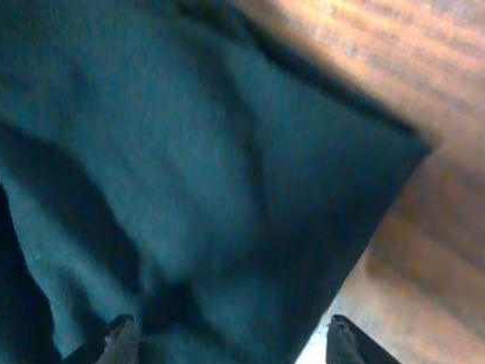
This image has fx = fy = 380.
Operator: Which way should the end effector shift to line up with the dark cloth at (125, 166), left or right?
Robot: left
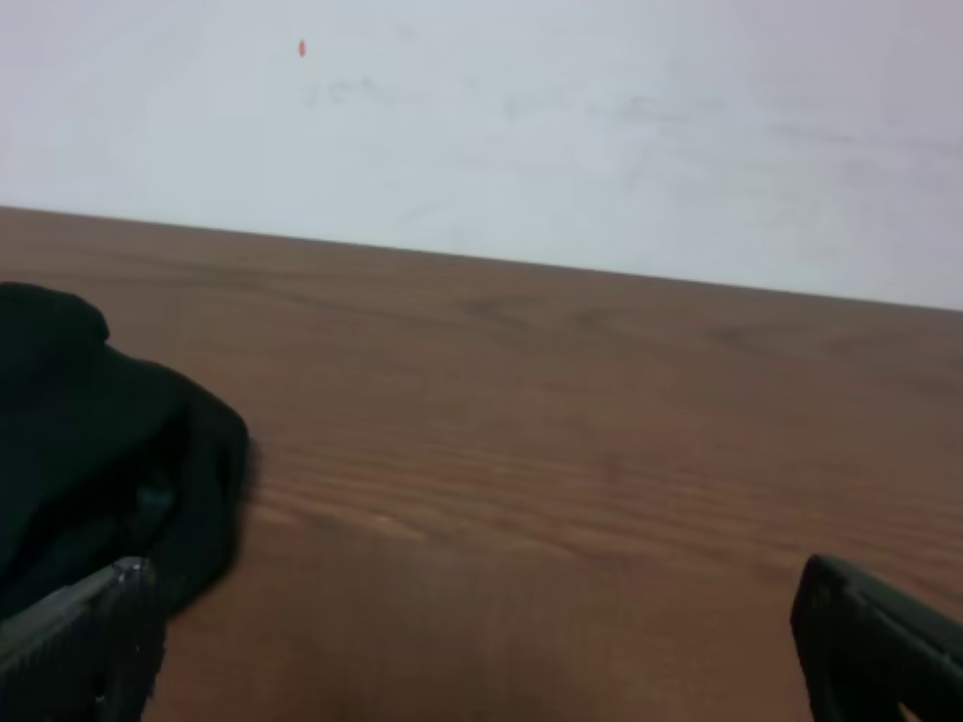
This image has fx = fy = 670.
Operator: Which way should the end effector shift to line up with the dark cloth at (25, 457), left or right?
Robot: left
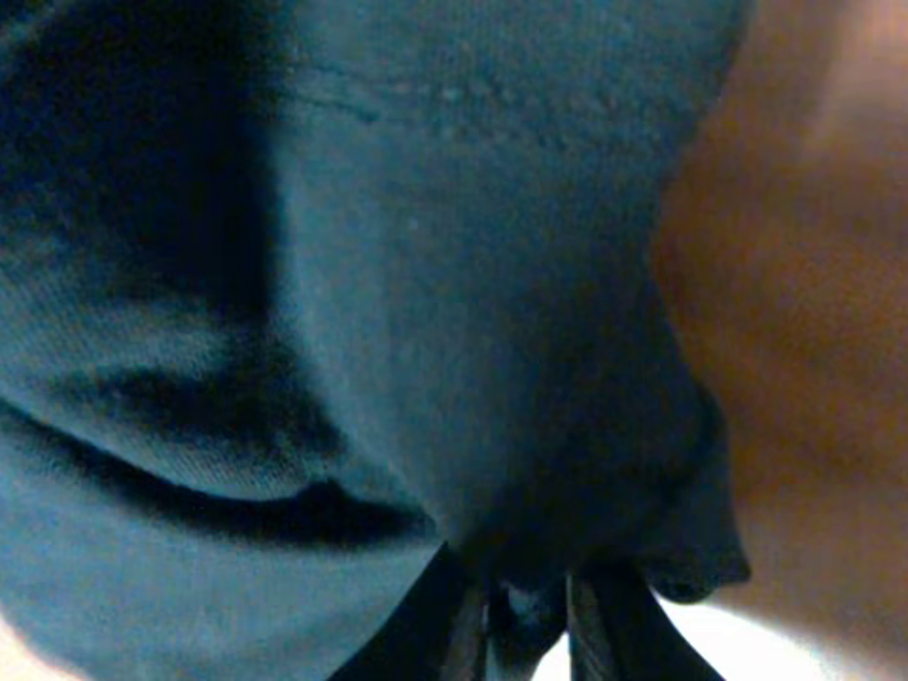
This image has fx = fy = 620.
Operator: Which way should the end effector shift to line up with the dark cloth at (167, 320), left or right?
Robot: left
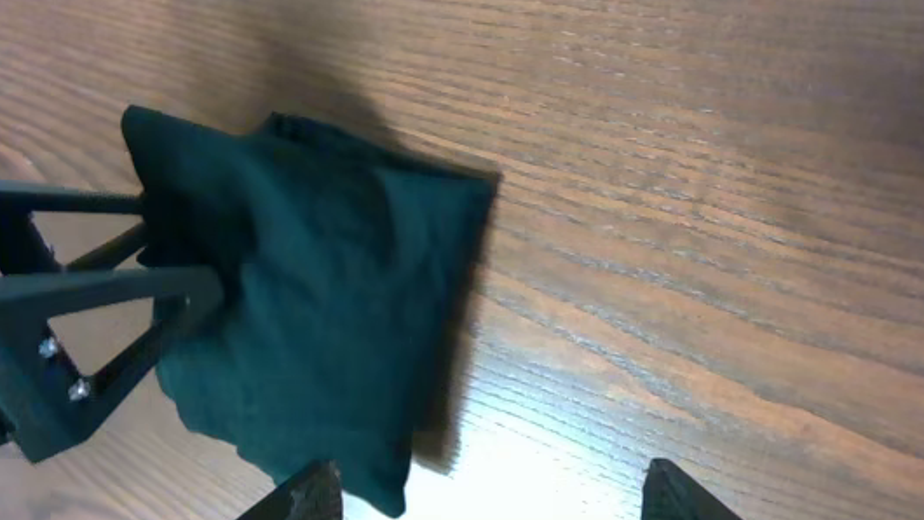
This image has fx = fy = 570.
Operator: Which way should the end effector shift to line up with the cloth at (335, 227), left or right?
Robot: left
